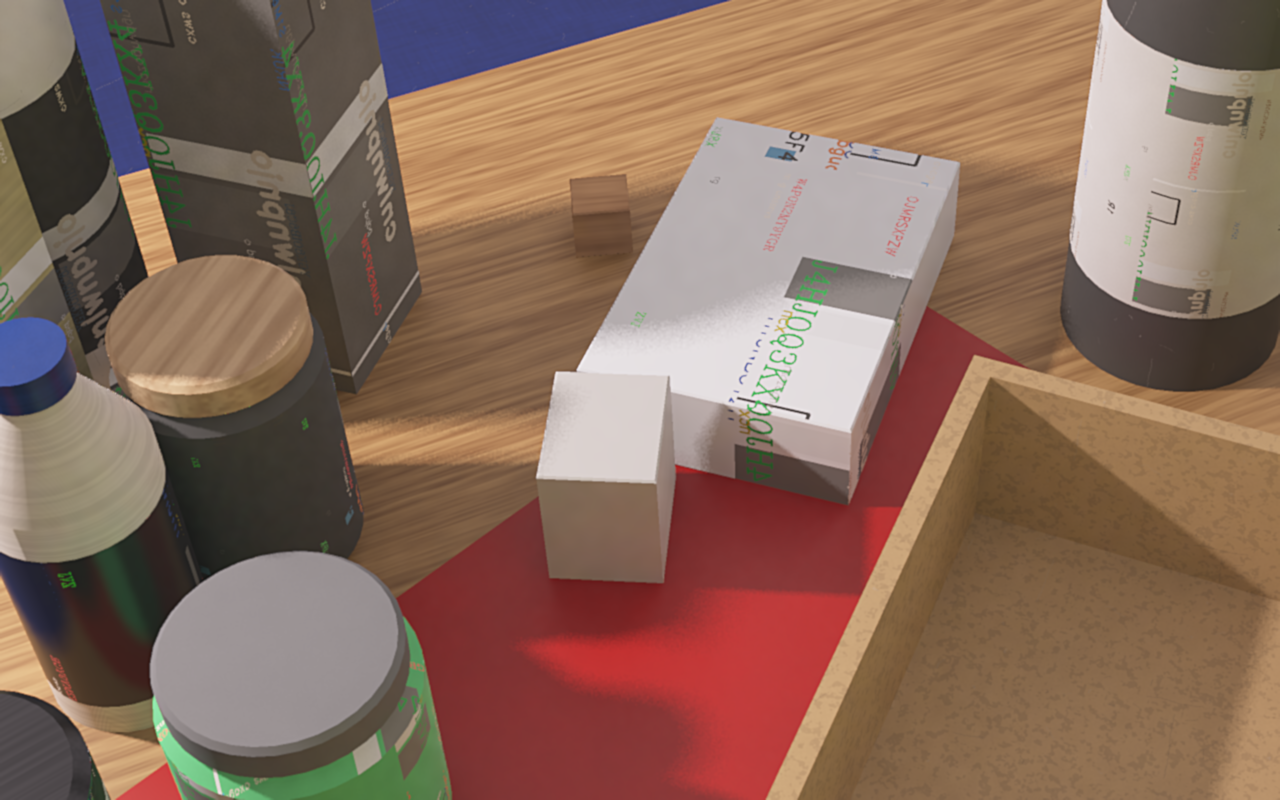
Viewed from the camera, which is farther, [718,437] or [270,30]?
[718,437]

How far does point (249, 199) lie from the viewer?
2.386ft

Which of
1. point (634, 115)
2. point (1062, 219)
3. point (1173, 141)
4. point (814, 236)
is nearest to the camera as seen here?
point (1173, 141)

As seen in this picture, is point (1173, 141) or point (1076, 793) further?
point (1173, 141)

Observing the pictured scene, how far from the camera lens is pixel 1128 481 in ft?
2.23

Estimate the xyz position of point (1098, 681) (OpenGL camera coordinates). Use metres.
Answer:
(0.158, -0.097, -0.667)

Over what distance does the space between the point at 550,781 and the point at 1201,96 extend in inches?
12.77

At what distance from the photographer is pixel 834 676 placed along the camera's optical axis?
0.59 metres

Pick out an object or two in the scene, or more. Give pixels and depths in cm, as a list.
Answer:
- block [607,477]: 67.4 cm
- cube [601,215]: 82.5 cm

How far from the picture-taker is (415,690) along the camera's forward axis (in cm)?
58.8

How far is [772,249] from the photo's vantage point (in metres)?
0.78

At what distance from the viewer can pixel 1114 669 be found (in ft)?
2.20

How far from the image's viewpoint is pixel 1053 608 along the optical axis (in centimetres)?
69.1

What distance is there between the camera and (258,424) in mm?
647

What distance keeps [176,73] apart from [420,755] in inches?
10.46

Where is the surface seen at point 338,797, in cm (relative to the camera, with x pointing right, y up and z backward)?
(-8.9, -11.7, -57.1)

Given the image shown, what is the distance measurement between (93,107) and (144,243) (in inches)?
5.85

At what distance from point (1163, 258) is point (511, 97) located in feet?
1.12
